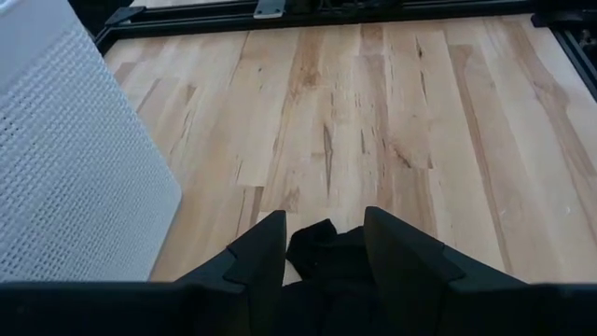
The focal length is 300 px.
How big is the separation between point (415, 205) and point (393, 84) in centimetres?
18.4

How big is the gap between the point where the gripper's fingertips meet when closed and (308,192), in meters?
0.212

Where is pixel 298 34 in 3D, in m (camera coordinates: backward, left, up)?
(-0.505, 0.003, 0.229)

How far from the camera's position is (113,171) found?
0.232 metres

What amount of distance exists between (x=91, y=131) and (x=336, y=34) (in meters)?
0.399

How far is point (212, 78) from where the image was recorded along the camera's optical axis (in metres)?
0.463

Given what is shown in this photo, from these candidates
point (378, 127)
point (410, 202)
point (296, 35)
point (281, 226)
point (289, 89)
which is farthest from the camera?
point (296, 35)

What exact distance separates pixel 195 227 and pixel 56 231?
136 mm

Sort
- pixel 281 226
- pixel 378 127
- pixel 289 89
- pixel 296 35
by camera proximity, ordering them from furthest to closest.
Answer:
pixel 296 35, pixel 289 89, pixel 378 127, pixel 281 226

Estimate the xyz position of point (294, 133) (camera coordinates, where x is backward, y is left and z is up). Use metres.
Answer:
(-0.376, 0.008, 0.047)

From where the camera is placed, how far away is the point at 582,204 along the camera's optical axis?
27.4 centimetres

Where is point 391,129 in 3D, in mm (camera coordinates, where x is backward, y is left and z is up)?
(-359, -107, 49)

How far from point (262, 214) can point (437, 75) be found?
295 millimetres

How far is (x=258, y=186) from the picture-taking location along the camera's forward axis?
0.335 metres

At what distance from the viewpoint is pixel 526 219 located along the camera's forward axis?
0.896 feet

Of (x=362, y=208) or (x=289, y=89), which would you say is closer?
(x=362, y=208)

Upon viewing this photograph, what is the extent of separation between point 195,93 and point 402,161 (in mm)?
311

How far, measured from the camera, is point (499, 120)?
0.344 metres

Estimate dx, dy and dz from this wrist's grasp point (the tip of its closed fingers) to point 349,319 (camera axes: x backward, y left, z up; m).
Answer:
(-0.111, -0.025, -0.090)

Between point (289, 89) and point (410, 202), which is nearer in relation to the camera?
point (410, 202)

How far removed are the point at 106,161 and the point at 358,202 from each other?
22.4 centimetres

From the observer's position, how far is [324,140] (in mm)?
362

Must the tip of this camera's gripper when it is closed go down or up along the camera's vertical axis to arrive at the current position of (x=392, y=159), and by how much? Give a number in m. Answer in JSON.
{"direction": "up", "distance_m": 0.032}

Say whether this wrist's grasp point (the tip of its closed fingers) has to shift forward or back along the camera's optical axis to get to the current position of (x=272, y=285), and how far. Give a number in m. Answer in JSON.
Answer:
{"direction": "back", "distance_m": 0.031}

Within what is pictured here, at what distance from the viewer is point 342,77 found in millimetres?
426

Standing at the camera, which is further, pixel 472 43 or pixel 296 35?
pixel 296 35

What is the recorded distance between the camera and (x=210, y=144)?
38.3 cm
